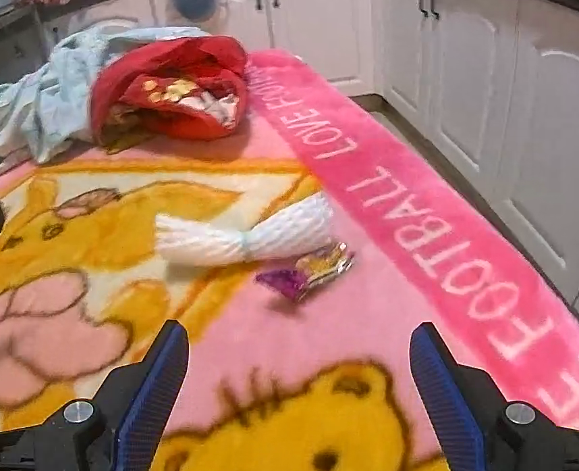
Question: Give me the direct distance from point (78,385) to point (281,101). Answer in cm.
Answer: 44.9 centimeters

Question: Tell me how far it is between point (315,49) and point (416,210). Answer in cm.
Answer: 132.4 centimeters

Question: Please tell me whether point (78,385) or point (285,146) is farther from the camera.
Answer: point (285,146)

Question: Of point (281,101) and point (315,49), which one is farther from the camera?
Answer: point (315,49)

